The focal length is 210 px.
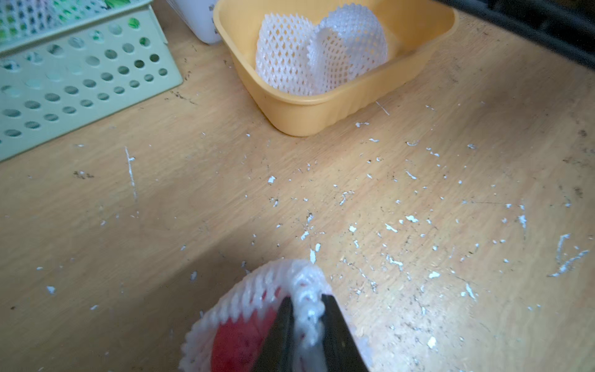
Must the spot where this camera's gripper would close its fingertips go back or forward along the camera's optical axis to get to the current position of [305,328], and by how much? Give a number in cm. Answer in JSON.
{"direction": "back", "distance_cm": 2.1}

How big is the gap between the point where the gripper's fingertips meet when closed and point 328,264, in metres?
0.092

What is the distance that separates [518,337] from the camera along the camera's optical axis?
0.571ft

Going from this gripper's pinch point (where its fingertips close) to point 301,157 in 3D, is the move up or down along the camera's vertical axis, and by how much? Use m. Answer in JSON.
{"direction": "up", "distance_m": 0.081}

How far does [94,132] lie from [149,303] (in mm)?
173

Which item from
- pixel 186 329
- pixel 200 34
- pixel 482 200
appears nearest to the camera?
pixel 186 329

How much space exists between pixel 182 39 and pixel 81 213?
0.725 feet

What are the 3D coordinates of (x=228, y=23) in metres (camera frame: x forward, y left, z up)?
(0.203, 0.075, 0.150)

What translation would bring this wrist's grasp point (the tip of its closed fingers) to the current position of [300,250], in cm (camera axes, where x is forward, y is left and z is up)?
(9.1, 0.4, -0.2)

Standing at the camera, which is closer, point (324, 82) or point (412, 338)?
point (412, 338)

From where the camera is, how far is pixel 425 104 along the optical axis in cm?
26.1

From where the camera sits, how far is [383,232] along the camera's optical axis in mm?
198

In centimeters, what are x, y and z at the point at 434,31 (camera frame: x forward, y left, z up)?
(24.7, -15.3, 17.4)

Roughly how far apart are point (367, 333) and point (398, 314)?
3.1 centimetres

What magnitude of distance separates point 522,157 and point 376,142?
6.79 inches

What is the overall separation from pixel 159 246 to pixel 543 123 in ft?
1.490

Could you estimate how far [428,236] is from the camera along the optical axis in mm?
200

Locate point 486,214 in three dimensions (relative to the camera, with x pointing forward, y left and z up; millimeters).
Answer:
(213, -185, -25)

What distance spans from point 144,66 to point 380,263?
287 mm

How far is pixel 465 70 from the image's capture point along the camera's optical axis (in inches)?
11.40

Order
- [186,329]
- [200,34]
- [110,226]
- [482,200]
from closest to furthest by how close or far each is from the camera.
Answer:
[186,329]
[110,226]
[482,200]
[200,34]

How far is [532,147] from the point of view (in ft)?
0.817

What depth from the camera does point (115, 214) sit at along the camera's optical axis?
185 millimetres

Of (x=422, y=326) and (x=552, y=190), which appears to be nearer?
(x=422, y=326)

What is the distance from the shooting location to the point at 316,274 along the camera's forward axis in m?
0.094

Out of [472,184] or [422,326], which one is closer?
[422,326]

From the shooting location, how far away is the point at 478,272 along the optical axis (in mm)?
191
